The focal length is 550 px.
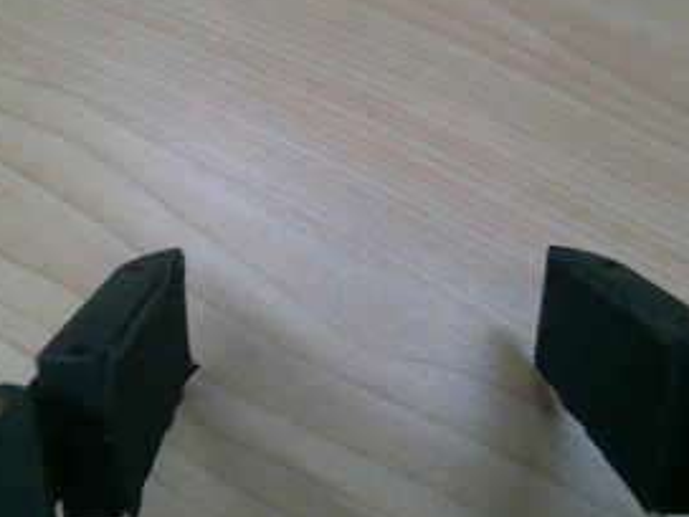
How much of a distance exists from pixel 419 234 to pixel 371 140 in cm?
2.9

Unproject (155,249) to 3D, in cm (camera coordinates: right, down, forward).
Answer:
(-4.3, -0.2, 12.3)

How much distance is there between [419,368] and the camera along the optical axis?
112mm

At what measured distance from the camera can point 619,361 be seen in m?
0.074

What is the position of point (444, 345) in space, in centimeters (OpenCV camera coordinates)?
(2.0, 1.8, 11.4)

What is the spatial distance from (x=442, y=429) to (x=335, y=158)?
0.223ft

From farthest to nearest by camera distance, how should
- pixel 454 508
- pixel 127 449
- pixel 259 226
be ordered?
pixel 259 226 → pixel 454 508 → pixel 127 449

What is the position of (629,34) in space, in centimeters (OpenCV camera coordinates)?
(8.3, -6.5, 16.2)

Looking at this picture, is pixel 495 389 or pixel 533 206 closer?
pixel 495 389

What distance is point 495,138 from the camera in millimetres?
141

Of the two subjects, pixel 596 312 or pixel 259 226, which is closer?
pixel 596 312

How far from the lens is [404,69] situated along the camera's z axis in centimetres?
15.2

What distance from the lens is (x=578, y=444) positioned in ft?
0.347

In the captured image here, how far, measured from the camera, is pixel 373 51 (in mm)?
156

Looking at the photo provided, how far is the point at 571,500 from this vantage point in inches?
3.99

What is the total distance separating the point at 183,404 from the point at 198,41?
0.342ft

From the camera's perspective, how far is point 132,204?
5.05 inches

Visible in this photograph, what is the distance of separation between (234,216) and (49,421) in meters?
0.073

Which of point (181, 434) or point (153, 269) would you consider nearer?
point (153, 269)

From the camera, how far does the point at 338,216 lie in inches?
5.05

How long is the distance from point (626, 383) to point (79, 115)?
0.137 meters

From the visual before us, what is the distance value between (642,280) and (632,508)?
1.85 inches

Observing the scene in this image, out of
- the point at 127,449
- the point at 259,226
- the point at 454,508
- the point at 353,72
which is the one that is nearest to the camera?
the point at 127,449
